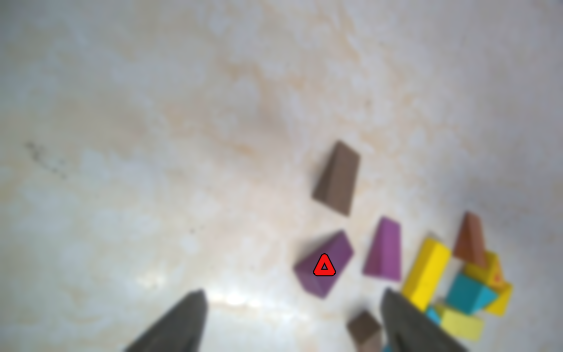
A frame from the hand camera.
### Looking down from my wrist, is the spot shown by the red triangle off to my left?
No

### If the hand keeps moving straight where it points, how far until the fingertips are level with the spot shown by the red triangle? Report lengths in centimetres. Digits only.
6.9

